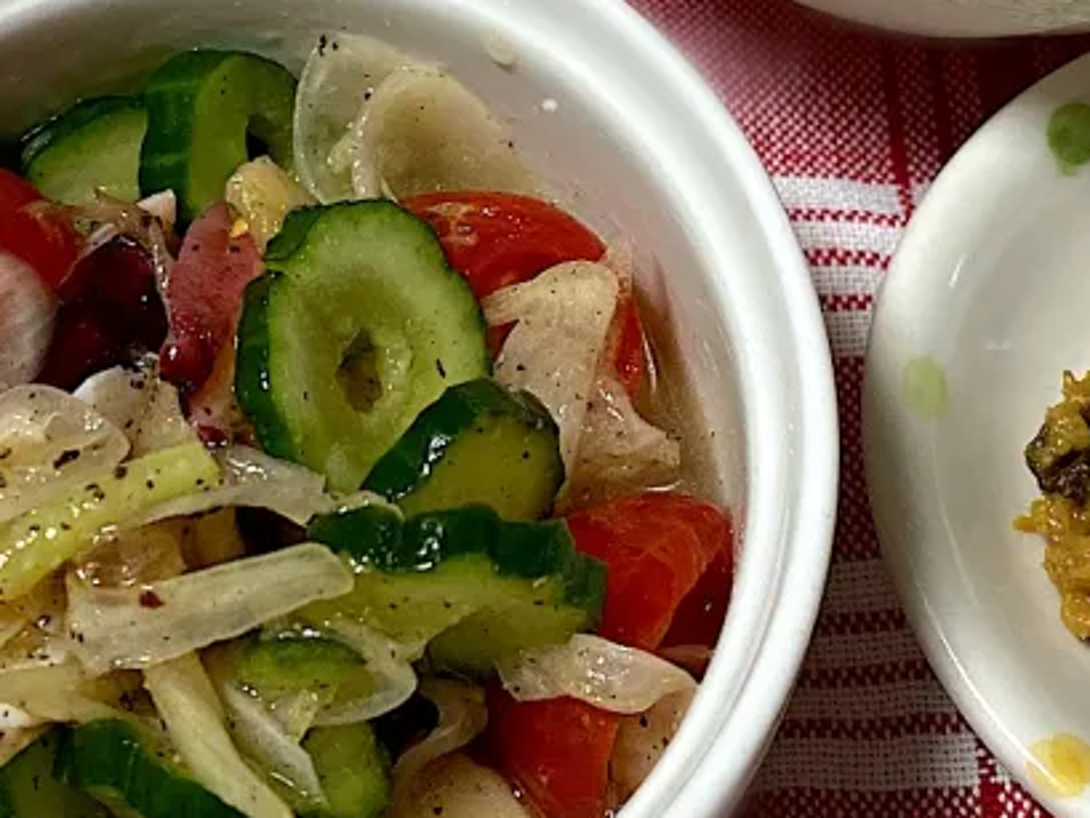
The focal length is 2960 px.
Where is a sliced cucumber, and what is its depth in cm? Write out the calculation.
Location: (211, 816)
Edges: (70, 768), (385, 803)
Span in pixels = √((385 - 70)² + (803 - 768)²) = 317 px
Actual span ≈ 2.8 cm
Depth = focal length × actual span / span in pixels = 2960 × 2.8 / 317 = 26.1 cm
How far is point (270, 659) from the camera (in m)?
0.267
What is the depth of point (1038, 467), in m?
0.328
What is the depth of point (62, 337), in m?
0.298
